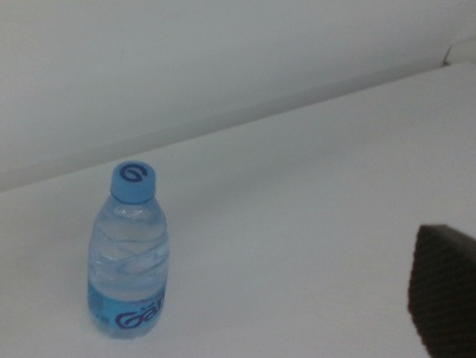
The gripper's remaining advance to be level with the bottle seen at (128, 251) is 241 mm.
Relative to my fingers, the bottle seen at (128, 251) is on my left.
